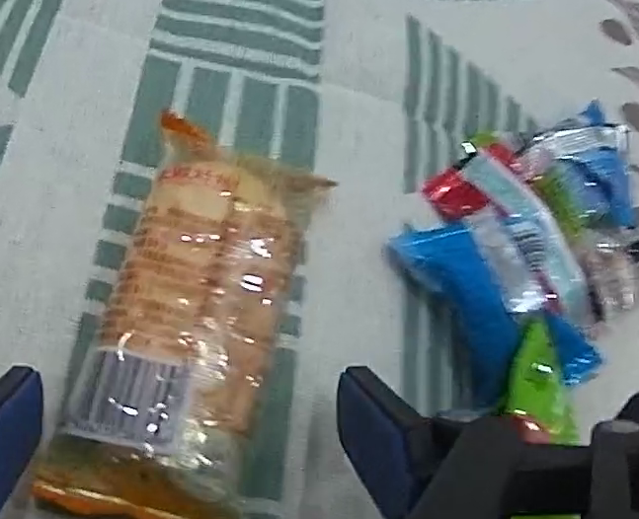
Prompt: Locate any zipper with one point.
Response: I can't spot any zipper.

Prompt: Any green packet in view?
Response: yes

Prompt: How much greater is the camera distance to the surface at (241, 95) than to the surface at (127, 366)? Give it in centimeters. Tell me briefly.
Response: About 6.6 centimetres.

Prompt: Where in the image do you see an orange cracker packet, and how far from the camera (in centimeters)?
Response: (190, 326), 15.0 centimetres

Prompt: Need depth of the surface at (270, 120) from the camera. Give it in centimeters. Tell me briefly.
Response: Roughly 20.7 centimetres from the viewpoint.

